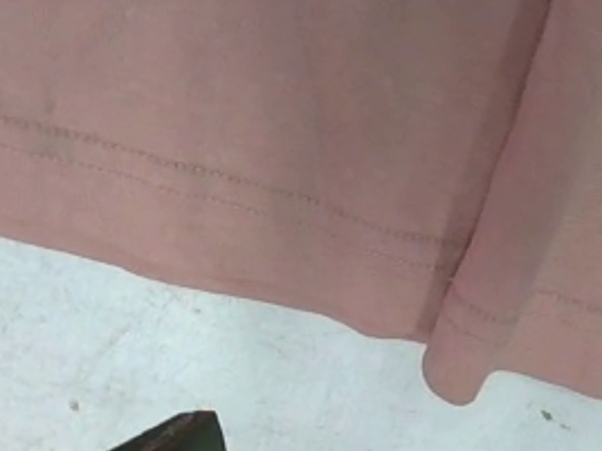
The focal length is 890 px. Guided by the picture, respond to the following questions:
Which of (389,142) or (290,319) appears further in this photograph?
(290,319)

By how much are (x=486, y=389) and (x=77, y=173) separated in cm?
11.9

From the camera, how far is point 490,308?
21.3cm

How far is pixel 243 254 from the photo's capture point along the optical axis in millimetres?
229

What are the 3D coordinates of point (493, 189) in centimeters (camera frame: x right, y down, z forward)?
(4.5, -0.9, 20.4)

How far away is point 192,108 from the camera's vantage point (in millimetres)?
212

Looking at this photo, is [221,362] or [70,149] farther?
[221,362]

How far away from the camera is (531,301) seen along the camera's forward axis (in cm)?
22.2

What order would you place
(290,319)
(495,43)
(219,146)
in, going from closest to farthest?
(495,43), (219,146), (290,319)

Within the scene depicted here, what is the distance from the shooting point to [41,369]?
0.256m

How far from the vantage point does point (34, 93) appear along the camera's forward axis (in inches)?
8.52

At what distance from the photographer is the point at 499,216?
20.6cm

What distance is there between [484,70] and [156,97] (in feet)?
0.243

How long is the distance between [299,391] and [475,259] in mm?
69

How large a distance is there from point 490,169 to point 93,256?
4.04 inches

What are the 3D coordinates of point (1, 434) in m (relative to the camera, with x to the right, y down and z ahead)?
(-0.086, 0.061, 0.270)

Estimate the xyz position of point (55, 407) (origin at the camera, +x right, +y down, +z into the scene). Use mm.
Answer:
(-69, 52, 262)

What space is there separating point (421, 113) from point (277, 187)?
0.040 meters

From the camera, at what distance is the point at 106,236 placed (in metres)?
0.232

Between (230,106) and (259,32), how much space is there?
0.019 m

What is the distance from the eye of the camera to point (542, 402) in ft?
0.787

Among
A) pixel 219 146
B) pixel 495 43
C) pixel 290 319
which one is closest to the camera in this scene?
pixel 495 43
